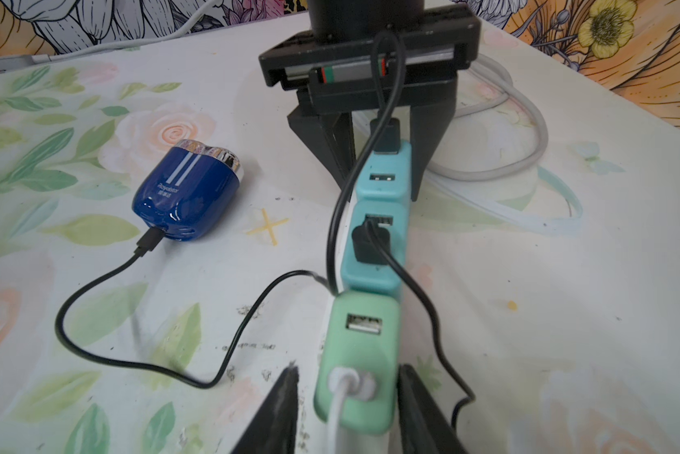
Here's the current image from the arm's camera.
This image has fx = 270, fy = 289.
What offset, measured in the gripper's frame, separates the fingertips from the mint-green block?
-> 0.4 centimetres to the right / 1.3 centimetres up / 0.1 centimetres forward
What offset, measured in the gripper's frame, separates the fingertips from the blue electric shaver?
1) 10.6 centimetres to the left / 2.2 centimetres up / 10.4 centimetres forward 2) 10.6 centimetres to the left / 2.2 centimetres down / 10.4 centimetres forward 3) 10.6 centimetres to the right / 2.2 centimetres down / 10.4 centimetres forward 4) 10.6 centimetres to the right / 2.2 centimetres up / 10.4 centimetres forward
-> 1) 10.6 centimetres to the left / 2.2 centimetres up / 10.4 centimetres forward
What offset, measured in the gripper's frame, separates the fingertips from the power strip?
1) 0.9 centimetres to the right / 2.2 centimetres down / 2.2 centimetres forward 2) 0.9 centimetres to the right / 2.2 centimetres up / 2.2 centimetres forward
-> 2) 0.9 centimetres to the right / 2.2 centimetres up / 2.2 centimetres forward
